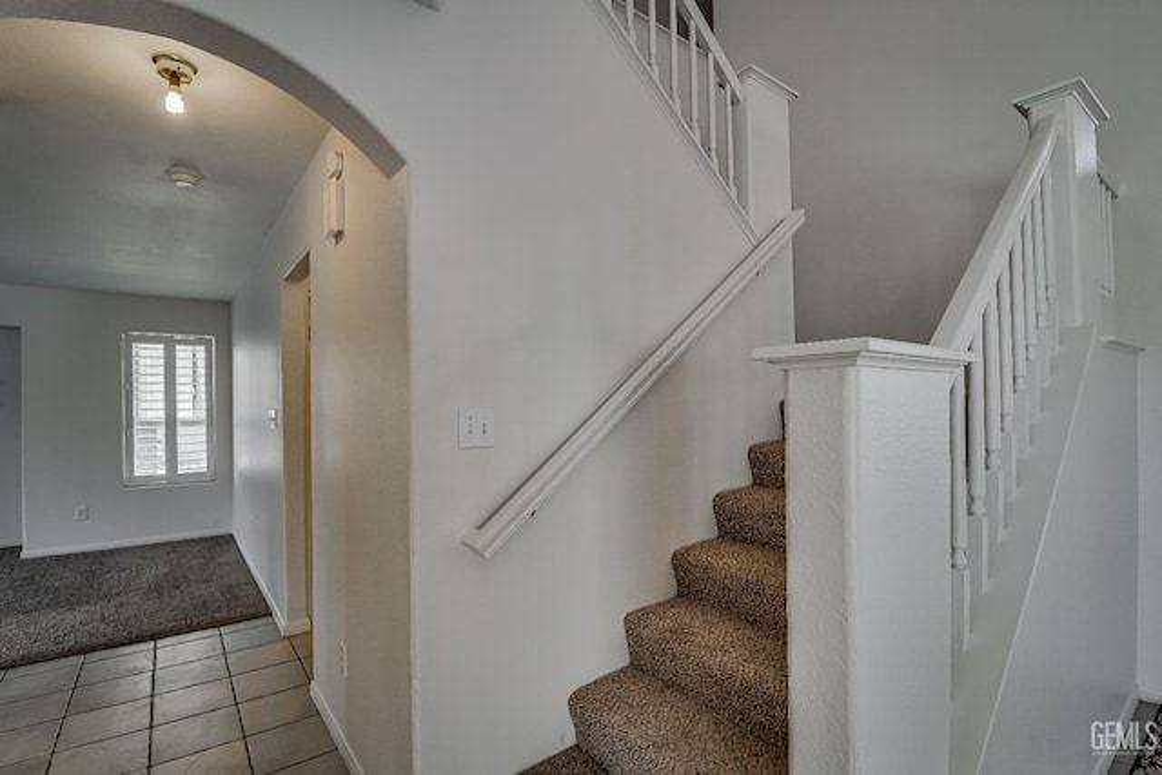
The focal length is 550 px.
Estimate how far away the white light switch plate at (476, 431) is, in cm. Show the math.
Edge pixels: (476, 408), (476, 449)
True span ≈ 11.3 cm
Span in the image = 449 - 408 = 41 px
Depth = focal length × true span / span in the image = 550 × 11.3 / 41 = 151.6 cm
